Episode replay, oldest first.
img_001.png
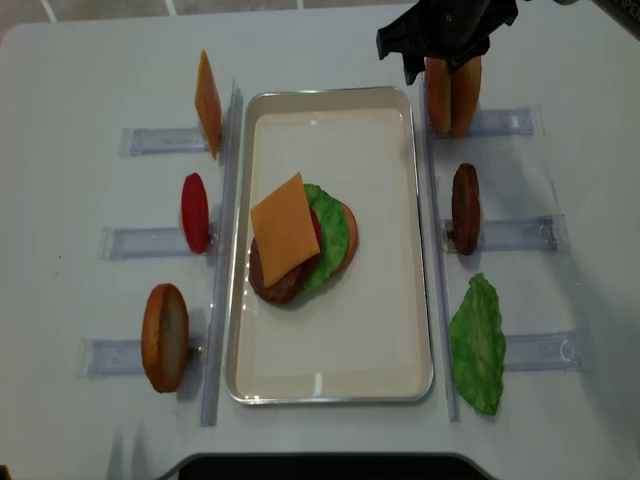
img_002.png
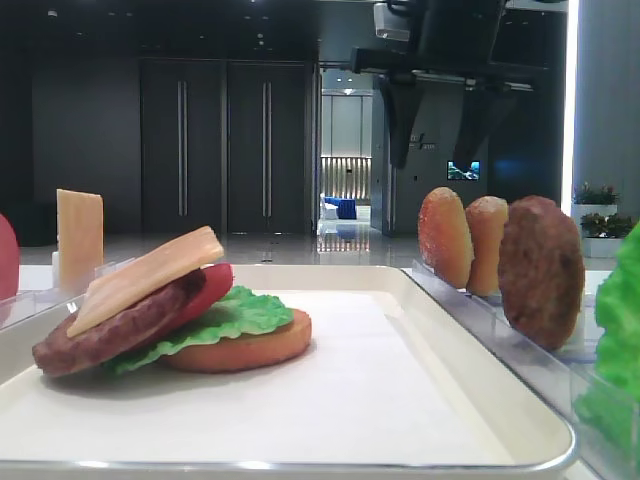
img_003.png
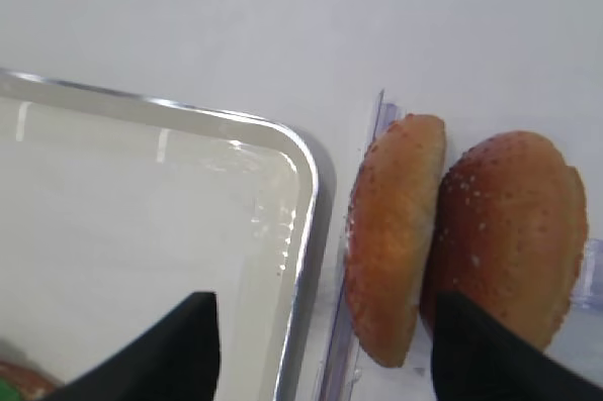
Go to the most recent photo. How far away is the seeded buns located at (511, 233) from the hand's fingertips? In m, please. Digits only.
0.064

